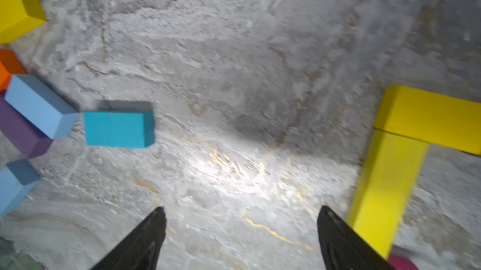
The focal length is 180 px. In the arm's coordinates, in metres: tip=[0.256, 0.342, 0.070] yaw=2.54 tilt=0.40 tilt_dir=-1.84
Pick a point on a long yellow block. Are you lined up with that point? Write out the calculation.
Long yellow block: at (387, 181)
Going straight down, the gripper lands at: (254, 171)
Gap right in the picture ~ 0.098 m
Gap up in the picture ~ 0.004 m
Picture right, in the arm's axes = (cos(yaw), sin(yaw)) = (cos(2.54), sin(2.54)) = (-0.824, 0.566)
Picture up, in the arm's axes = (-sin(yaw), cos(yaw)) = (-0.566, -0.824)
Move = gap right * picture right + gap up * picture up = 0.098 * (-0.824, 0.566) + 0.004 * (-0.566, -0.824) = (-0.083, 0.052) m
Goal = tip + move = (0.256, 0.342) + (-0.083, 0.052) = (0.173, 0.394) m
Length of the move = sqrt((-0.083)**2 + 0.052**2) = 0.098 m
Lined up (within 0.02 m)? 0.098 >= 0.02, so no
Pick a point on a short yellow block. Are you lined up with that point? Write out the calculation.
Short yellow block: at (436, 118)
Going straight down, the gripper lands at: (254, 171)
Gap right in the picture ~ 0.123 m
Gap up in the picture ~ 0.048 m
Picture right, in the arm's axes = (cos(yaw), sin(yaw)) = (cos(2.54), sin(2.54)) = (-0.824, 0.566)
Picture up, in the arm's axes = (-sin(yaw), cos(yaw)) = (-0.566, -0.824)
Move = gap right * picture right + gap up * picture up = 0.123 * (-0.824, 0.566) + 0.048 * (-0.566, -0.824) = (-0.129, 0.030) m
Goal = tip + move = (0.256, 0.342) + (-0.129, 0.030) = (0.127, 0.372) m
Length of the move = sqrt((-0.129)**2 + 0.030**2) = 0.132 m
Lined up (within 0.02 m)? 0.132 >= 0.02, so no
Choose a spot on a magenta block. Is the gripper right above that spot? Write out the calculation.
Magenta block: at (404, 265)
Going straight down, the gripper lands at: (254, 171)
Gap right in the picture ~ 0.121 m
Gap up in the picture ~ -0.063 m
Picture right, in the arm's axes = (cos(yaw), sin(yaw)) = (cos(2.54), sin(2.54)) = (-0.824, 0.566)
Picture up, in the arm's axes = (-sin(yaw), cos(yaw)) = (-0.566, -0.824)
Move = gap right * picture right + gap up * picture up = 0.121 * (-0.824, 0.566) + (-0.063) * (-0.566, -0.824) = (-0.064, 0.120) m
Goal = tip + move = (0.256, 0.342) + (-0.064, 0.120) = (0.192, 0.462) m
Length of the move = sqrt((-0.064)**2 + 0.120**2) = 0.136 m
Lined up (within 0.02 m)? 0.136 >= 0.02, so no
